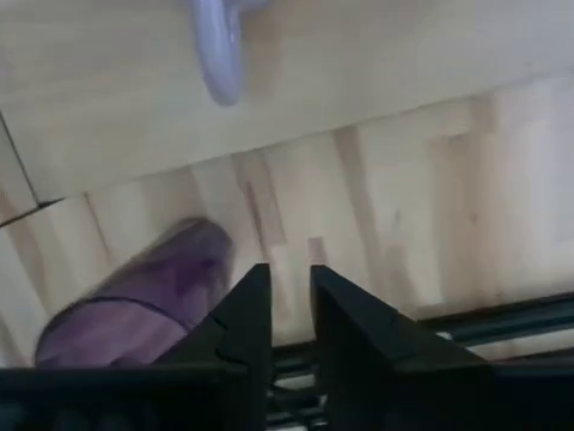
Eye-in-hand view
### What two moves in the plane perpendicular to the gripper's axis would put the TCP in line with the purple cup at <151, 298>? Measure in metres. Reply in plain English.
In the gripper frame, pointing the fingers straight at the purple cup at <151, 298> calls for a shift of 0.060 m to the left and 0.041 m down.

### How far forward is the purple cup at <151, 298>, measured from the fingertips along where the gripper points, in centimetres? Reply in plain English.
Moving straight along its axis, the tool tip reaches the level of the purple cup at <151, 298> after 5.6 cm.

